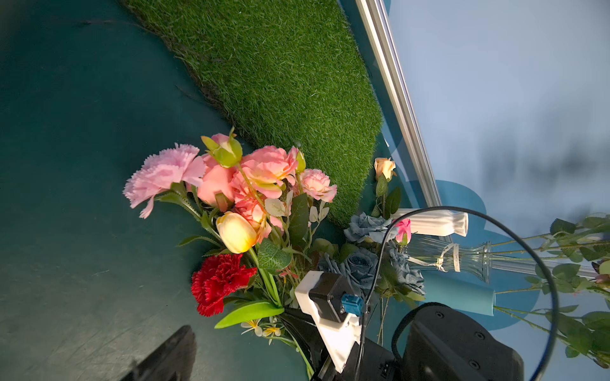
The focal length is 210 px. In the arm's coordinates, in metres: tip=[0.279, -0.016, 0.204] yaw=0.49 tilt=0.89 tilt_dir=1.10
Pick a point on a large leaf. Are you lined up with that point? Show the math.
Large leaf: pixel (274, 258)
Spot straight below the gripper: (176, 255)
Error right in the picture ≈ 0.066 m
Error up in the picture ≈ -0.001 m
Picture right, in the arm's axes = (cos(yaw), sin(yaw)) = (cos(0.49), sin(0.49)) = (0.882, 0.471)
Picture up, in the arm's axes = (-sin(yaw), cos(yaw)) = (-0.471, 0.882)
Move = error right * picture right + error up * picture up = 0.066 * (0.882, 0.471) + (-0.001) * (-0.471, 0.882) = (0.059, 0.030) m
Goal = tip + move = (0.279, -0.016) + (0.059, 0.030) = (0.338, 0.014) m
Length of the move = sqrt(0.059^2 + 0.030^2) = 0.066 m
Lined up (within 0.02 m)? 0.066 >= 0.02, so no
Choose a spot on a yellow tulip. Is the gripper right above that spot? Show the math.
Yellow tulip: pixel (236, 230)
Spot straight below the gripper: (176, 255)
Error right in the picture ≈ 0.023 m
Error up in the picture ≈ 0.028 m
Picture right, in the arm's axes = (cos(yaw), sin(yaw)) = (cos(0.49), sin(0.49)) = (0.882, 0.471)
Picture up, in the arm's axes = (-sin(yaw), cos(yaw)) = (-0.471, 0.882)
Move = error right * picture right + error up * picture up = 0.023 * (0.882, 0.471) + 0.028 * (-0.471, 0.882) = (0.007, 0.036) m
Goal = tip + move = (0.279, -0.016) + (0.007, 0.036) = (0.286, 0.020) m
Length of the move = sqrt(0.007^2 + 0.036^2) = 0.037 m
Lined up (within 0.02 m)? 0.037 >= 0.02, so no
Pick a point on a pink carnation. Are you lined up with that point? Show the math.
Pink carnation: pixel (314, 180)
Spot straight below the gripper: (176, 255)
Error right in the picture ≈ 0.142 m
Error up in the picture ≈ 0.079 m
Picture right, in the arm's axes = (cos(yaw), sin(yaw)) = (cos(0.49), sin(0.49)) = (0.882, 0.471)
Picture up, in the arm's axes = (-sin(yaw), cos(yaw)) = (-0.471, 0.882)
Move = error right * picture right + error up * picture up = 0.142 * (0.882, 0.471) + 0.079 * (-0.471, 0.882) = (0.088, 0.137) m
Goal = tip + move = (0.279, -0.016) + (0.088, 0.137) = (0.367, 0.121) m
Length of the move = sqrt(0.088^2 + 0.137^2) = 0.163 m
Lined up (within 0.02 m)? 0.163 >= 0.02, so no
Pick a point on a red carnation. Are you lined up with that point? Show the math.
Red carnation: pixel (221, 277)
Spot straight below the gripper: (176, 255)
Error right in the picture ≈ 0.029 m
Error up in the picture ≈ -0.019 m
Picture right, in the arm's axes = (cos(yaw), sin(yaw)) = (cos(0.49), sin(0.49)) = (0.882, 0.471)
Picture up, in the arm's axes = (-sin(yaw), cos(yaw)) = (-0.471, 0.882)
Move = error right * picture right + error up * picture up = 0.029 * (0.882, 0.471) + (-0.019) * (-0.471, 0.882) = (0.035, -0.003) m
Goal = tip + move = (0.279, -0.016) + (0.035, -0.003) = (0.314, -0.019) m
Length of the move = sqrt(0.035^2 + (-0.003)^2) = 0.035 m
Lined up (within 0.02 m)? 0.035 >= 0.02, so no
